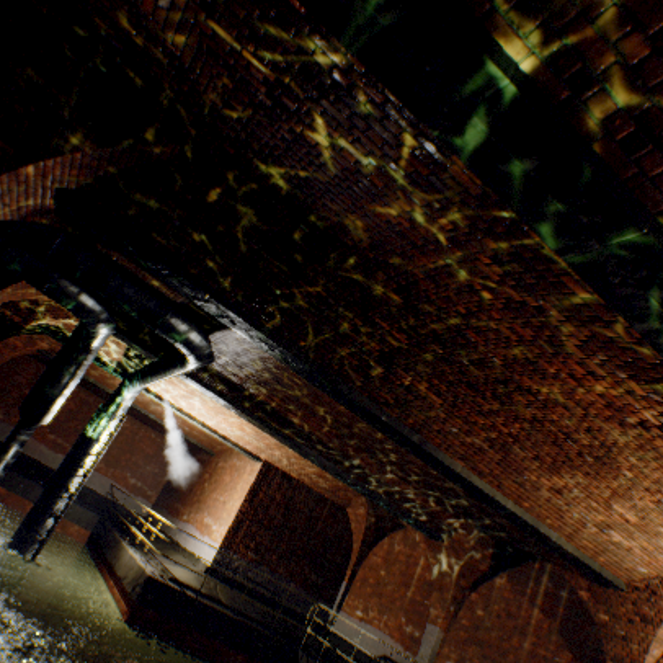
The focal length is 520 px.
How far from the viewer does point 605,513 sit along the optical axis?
28.1ft

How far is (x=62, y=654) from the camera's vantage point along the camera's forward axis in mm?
14765

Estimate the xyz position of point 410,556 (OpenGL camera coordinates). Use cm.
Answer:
(248, -724, -1684)

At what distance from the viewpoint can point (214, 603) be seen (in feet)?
46.8

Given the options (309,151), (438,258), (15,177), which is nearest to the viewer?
(309,151)

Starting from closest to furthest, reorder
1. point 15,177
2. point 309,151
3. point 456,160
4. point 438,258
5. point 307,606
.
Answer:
1. point 456,160
2. point 309,151
3. point 438,258
4. point 15,177
5. point 307,606

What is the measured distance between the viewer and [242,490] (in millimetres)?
17340

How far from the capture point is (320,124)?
411 cm

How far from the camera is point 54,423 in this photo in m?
23.0

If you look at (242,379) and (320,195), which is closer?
(320,195)

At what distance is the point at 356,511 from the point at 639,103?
1703cm

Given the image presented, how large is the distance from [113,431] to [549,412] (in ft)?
41.0

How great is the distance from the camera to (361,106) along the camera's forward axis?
3.66 metres

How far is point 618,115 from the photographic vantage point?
9.67 ft

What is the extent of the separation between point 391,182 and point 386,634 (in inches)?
607

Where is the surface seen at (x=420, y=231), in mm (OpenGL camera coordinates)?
(765, 879, -4726)

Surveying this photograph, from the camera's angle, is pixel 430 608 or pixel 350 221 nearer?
pixel 350 221

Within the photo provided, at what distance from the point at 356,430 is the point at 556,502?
3903 millimetres

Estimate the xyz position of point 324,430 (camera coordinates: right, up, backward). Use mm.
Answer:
(-208, -2270, -11887)

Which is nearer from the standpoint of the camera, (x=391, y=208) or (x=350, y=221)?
(x=391, y=208)

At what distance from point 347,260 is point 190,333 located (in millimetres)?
4041

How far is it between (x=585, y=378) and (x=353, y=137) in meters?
3.47

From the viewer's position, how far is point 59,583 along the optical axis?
20.2 meters
